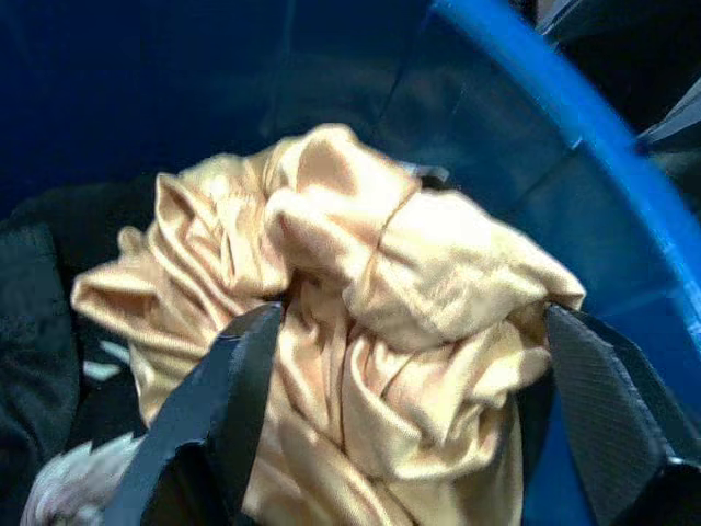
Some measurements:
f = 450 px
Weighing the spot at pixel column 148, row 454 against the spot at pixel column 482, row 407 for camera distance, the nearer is the spot at pixel column 148, row 454.
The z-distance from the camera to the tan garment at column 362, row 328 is 13 centimetres.
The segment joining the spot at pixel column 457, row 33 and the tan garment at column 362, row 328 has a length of 9 centimetres.
